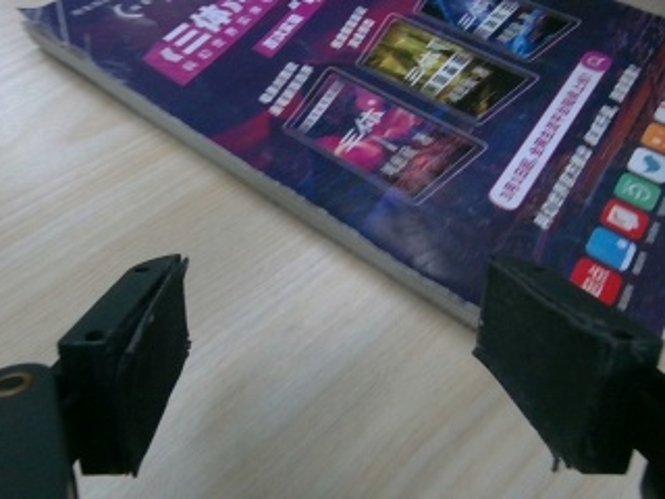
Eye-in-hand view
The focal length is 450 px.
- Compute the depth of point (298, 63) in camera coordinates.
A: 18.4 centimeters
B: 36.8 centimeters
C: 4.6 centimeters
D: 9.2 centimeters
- A: 18.4 centimeters
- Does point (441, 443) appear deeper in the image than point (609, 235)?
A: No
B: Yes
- A: No
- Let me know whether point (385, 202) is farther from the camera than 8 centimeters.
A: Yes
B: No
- A: Yes
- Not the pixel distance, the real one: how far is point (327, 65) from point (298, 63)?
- 1.2 centimeters
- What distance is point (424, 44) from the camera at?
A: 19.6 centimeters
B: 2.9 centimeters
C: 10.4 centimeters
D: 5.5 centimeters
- A: 19.6 centimeters
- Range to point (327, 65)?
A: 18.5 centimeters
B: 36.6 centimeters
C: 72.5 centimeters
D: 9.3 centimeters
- A: 18.5 centimeters
